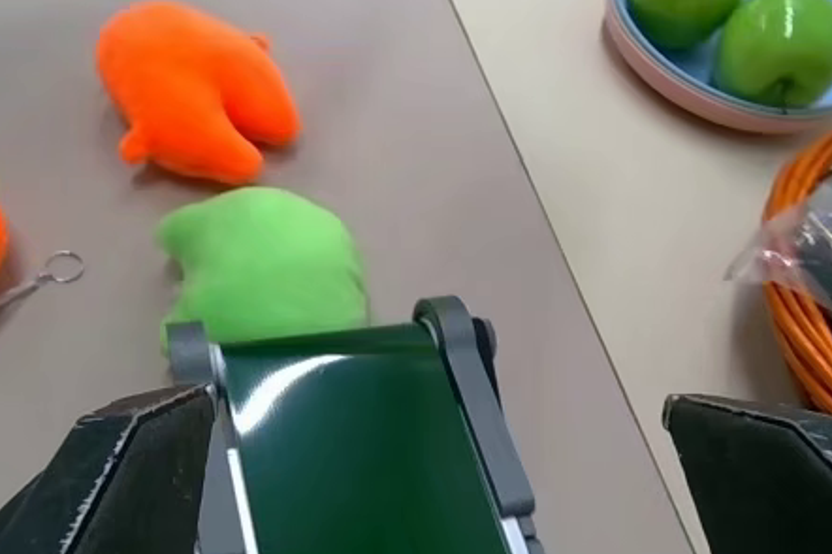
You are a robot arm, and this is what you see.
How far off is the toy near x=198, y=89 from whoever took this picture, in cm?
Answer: 35.7 centimeters
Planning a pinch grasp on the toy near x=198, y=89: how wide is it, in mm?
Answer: 97 millimeters
